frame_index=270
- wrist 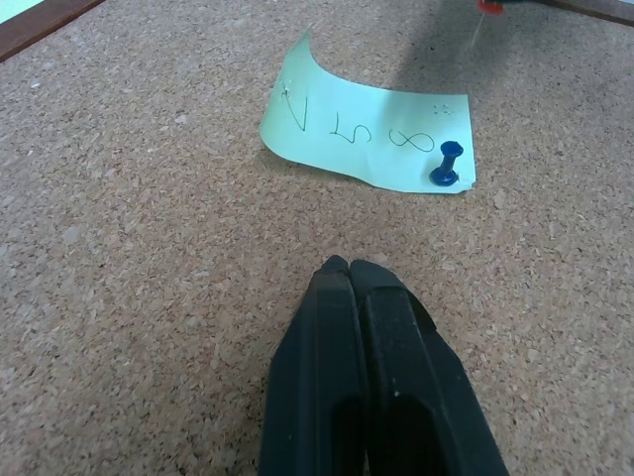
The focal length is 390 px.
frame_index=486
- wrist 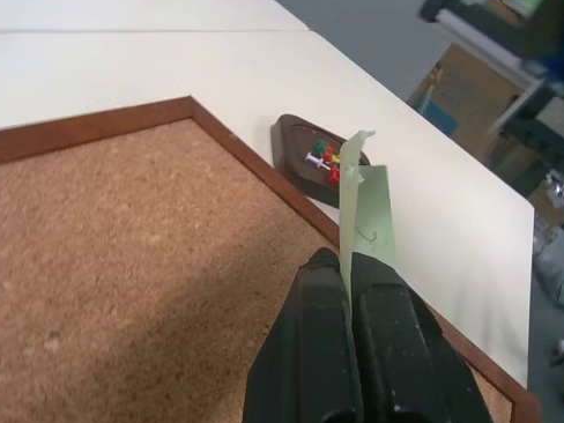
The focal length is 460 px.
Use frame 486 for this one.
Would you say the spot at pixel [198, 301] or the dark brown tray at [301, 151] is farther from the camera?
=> dark brown tray at [301, 151]
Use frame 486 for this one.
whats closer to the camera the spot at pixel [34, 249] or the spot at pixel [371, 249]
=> spot at pixel [371, 249]
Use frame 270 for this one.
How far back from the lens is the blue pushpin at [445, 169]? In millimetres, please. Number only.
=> 124
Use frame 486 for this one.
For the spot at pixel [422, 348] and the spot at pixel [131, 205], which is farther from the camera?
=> spot at pixel [131, 205]
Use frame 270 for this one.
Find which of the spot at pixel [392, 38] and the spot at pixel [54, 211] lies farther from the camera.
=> spot at pixel [392, 38]
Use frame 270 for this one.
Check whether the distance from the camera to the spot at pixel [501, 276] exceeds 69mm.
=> yep
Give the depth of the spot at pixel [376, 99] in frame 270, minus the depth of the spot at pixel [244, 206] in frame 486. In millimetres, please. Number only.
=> -110
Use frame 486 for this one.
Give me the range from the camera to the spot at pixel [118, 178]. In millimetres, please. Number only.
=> 224
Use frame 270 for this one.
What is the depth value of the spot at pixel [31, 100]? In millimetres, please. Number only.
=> 140
